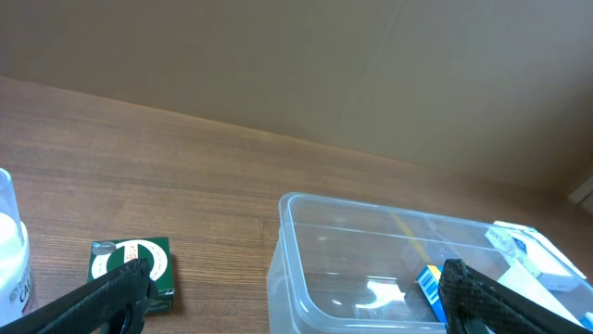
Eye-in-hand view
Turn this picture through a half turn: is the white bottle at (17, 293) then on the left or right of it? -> right
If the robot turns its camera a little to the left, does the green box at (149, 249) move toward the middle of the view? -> yes
